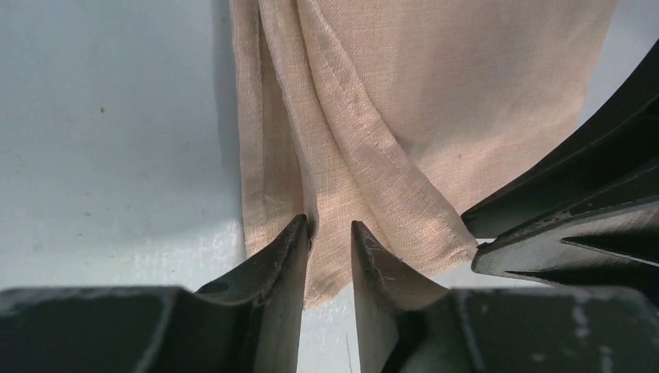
What depth does the camera see the napkin at 435,100 at (m)?

0.180 m

Which one is farther, camera-wise: the spot at 576,72 or the spot at 301,167?

the spot at 576,72

Say whether the spot at 346,129 is located less than 0.3 m from the camera that shot this.

yep

Measure the spot at 533,280 to the napkin at 435,100, straight line. Report lengths in m.

0.100 m

What's the depth to the spot at 344,333 (m)?

0.228 m

Which would the camera see as farther away: the spot at 150,203 or the spot at 457,47?

the spot at 457,47

Depth estimate for the spot at 533,280, please. Report lengths in m.

0.148 m

